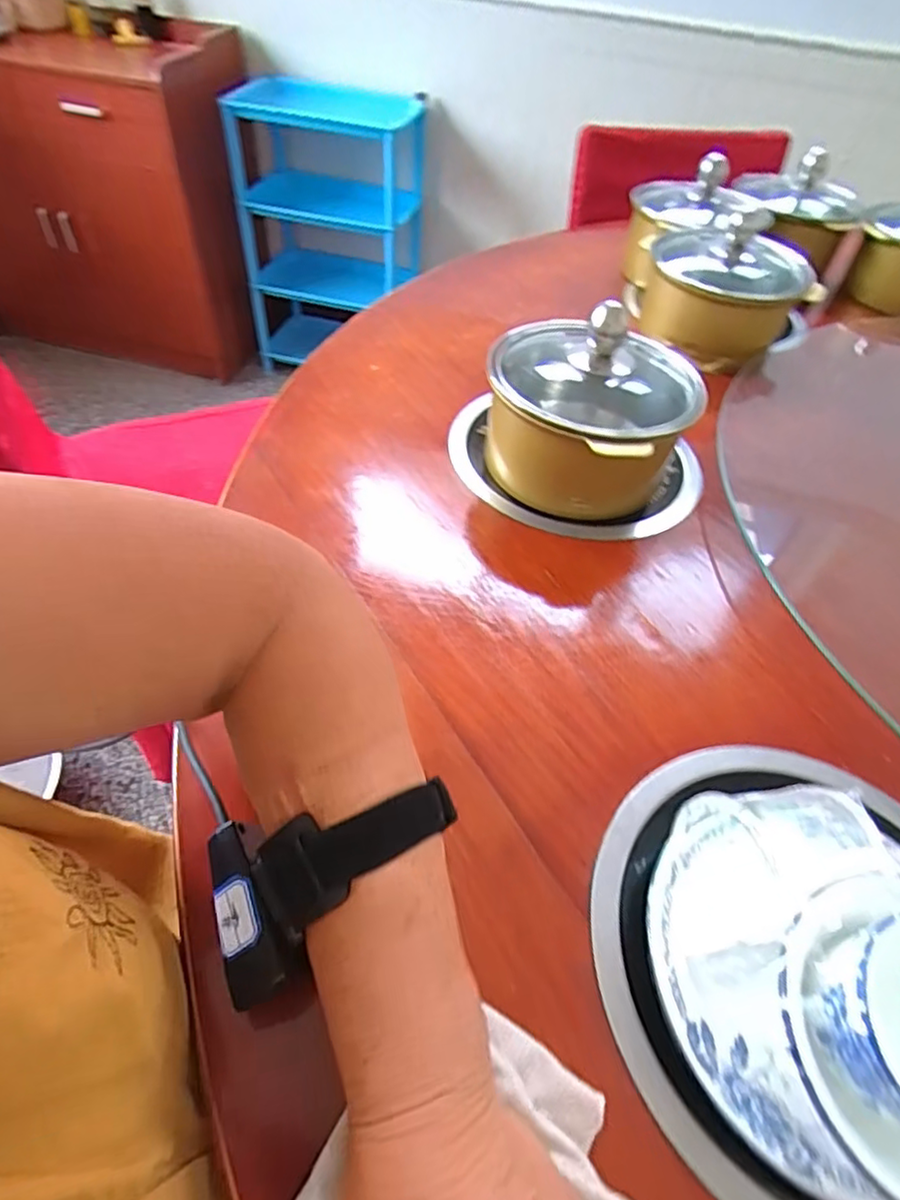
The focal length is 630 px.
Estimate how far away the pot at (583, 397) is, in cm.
49.4
